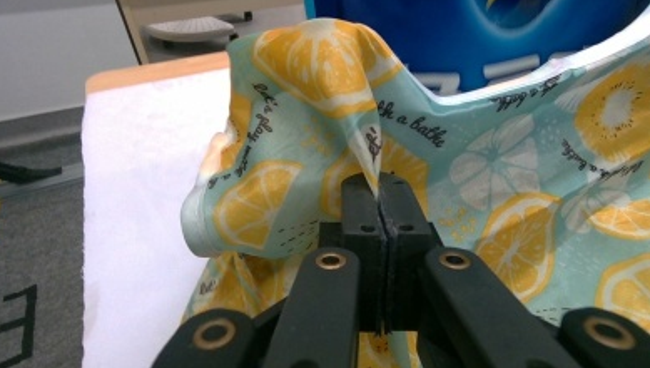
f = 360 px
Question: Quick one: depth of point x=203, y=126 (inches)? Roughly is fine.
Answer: 15 inches

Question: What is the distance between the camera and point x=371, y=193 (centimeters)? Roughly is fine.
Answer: 10 centimeters

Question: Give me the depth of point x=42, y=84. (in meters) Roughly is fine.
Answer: 1.27 meters

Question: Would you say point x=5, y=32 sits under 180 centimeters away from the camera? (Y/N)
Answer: Y

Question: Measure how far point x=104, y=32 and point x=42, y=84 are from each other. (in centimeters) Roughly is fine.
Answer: 28 centimeters

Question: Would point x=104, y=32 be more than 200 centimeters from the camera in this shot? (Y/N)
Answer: N

